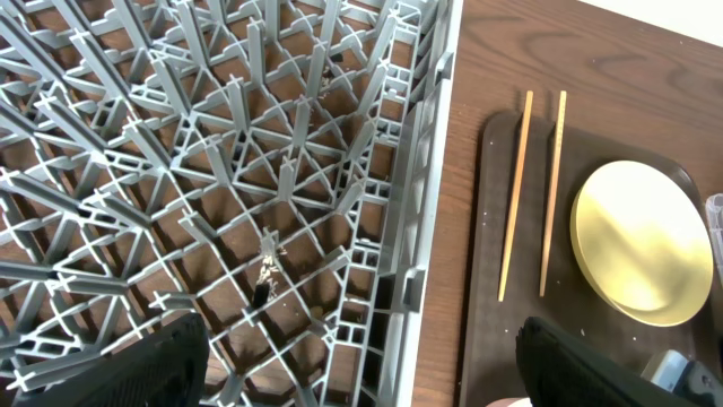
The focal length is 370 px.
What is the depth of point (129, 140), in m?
0.315
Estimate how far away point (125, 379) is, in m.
0.064
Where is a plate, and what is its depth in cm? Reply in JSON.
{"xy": [638, 231], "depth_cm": 42.9}
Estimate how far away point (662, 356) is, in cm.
22.9
